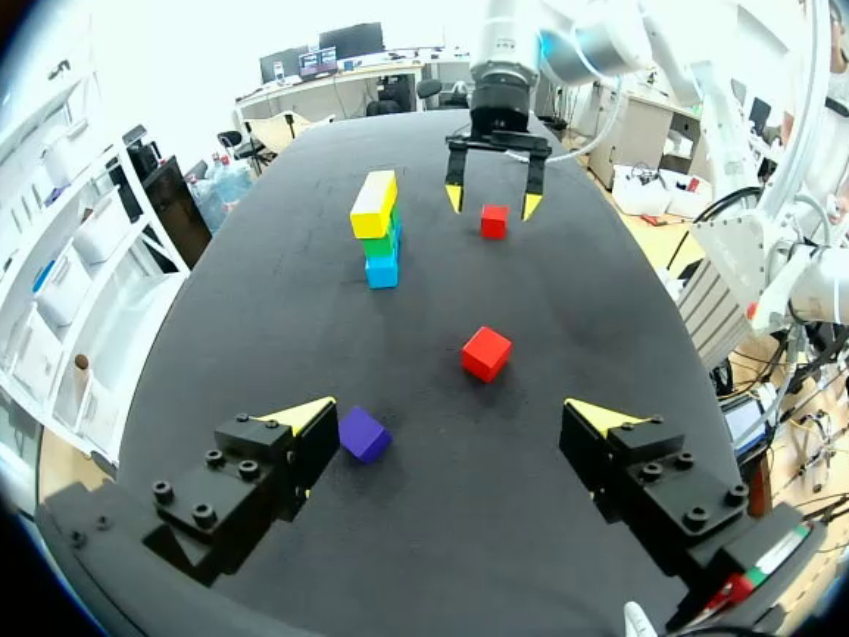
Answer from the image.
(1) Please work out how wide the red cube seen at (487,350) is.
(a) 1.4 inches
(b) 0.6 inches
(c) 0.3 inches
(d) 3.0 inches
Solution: a
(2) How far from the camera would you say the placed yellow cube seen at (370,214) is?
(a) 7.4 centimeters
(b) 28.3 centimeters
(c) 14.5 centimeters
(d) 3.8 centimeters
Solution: b
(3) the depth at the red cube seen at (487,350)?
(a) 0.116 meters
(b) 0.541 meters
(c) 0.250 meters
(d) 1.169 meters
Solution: c
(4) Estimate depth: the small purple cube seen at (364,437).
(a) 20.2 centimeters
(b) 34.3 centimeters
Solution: a
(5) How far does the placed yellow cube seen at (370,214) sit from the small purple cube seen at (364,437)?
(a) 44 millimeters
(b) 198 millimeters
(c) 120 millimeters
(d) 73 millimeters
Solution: b
